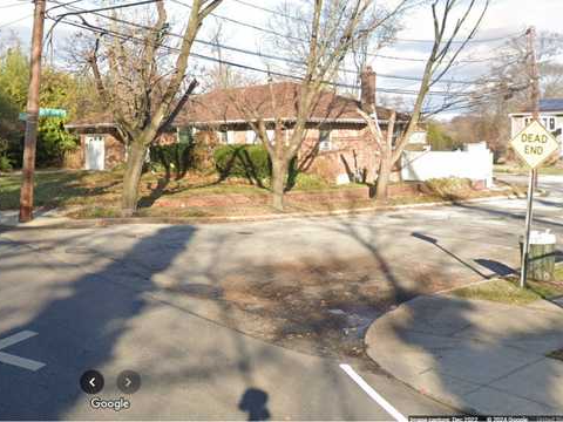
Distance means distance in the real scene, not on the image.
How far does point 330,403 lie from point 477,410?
1.39 meters

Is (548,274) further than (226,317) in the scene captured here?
Yes

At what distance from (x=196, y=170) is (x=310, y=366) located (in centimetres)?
2714

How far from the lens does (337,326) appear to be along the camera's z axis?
10469mm

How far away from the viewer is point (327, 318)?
10.9 metres

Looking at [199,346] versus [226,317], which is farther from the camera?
[226,317]

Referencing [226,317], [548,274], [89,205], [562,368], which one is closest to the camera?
[562,368]

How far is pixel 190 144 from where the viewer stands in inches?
1377

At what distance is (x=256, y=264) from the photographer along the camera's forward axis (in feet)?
48.6

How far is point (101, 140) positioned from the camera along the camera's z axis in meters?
41.6

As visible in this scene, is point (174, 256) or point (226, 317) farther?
point (174, 256)

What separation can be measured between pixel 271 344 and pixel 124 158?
1268 inches

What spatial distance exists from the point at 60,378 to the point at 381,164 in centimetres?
2357

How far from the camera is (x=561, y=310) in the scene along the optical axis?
37.0 ft

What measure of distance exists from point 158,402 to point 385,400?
2228 mm

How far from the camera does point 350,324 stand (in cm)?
1065

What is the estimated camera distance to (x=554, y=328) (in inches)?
399

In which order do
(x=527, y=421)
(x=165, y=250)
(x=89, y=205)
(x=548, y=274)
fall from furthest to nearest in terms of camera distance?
(x=89, y=205)
(x=165, y=250)
(x=548, y=274)
(x=527, y=421)

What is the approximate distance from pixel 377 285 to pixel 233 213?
10.4 meters

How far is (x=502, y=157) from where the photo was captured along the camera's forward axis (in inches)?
2696

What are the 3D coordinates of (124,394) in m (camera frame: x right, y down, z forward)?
(-1.51, 1.77, 6.94)

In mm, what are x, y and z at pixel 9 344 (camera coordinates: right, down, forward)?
(-3207, 1574, 8416)

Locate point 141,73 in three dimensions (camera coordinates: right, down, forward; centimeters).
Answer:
(-431, -424, 2215)
